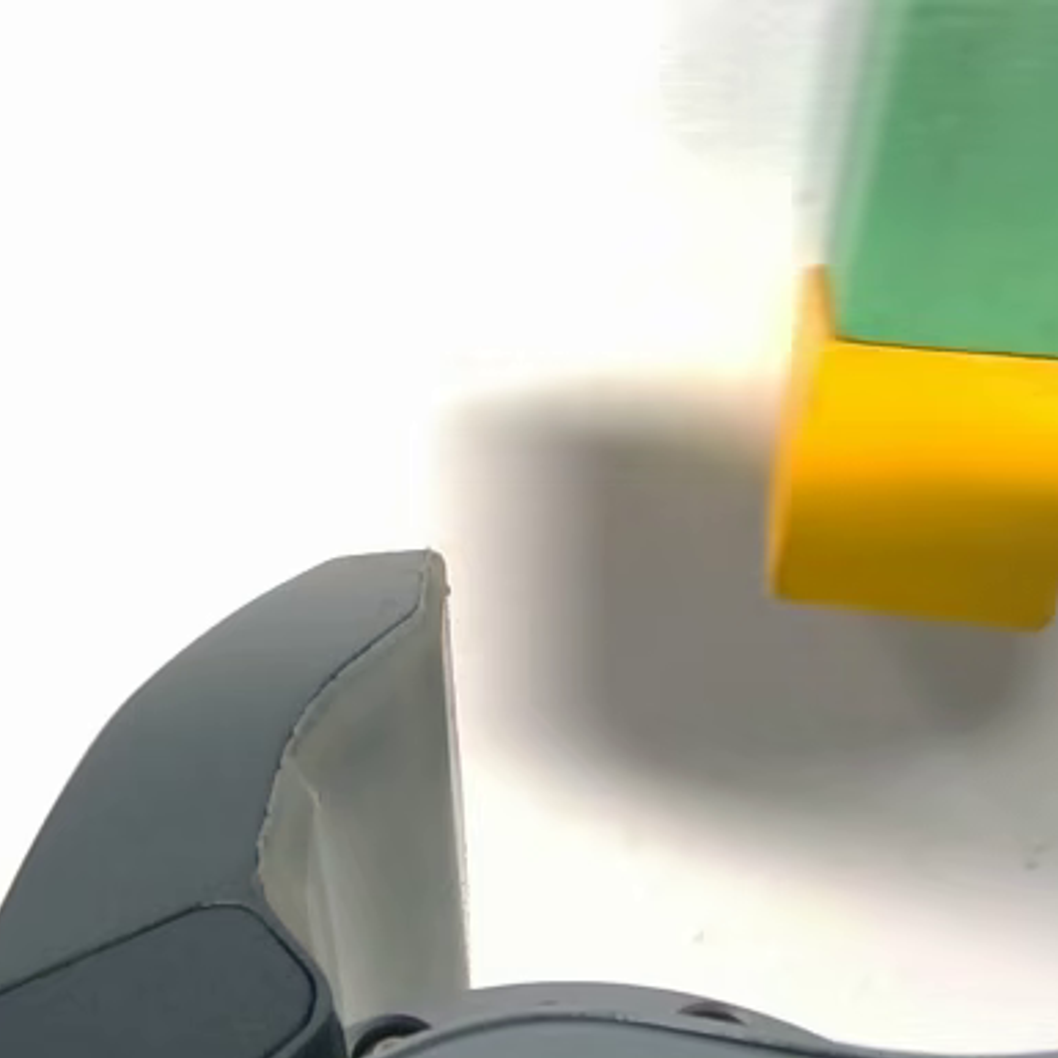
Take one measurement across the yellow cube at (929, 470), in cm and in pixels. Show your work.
Real span ~ 3.9 cm
Opposite edges: (885, 613), (966, 354)
Span in the image = sqrt((966 - 885)**2 + (613 - 354)**2) = 271 px
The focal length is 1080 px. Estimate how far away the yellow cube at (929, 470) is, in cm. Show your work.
Depth = focal length * real span / span in the image = 1080 * 3.9 / 271 = 15.5 cm
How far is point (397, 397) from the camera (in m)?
0.202
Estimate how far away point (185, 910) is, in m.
0.075
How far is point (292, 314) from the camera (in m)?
0.198
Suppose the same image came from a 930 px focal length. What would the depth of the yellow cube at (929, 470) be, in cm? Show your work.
Depth = focal length * real span / span in the image = 930 * 3.9 / 271 = 13.4 cm
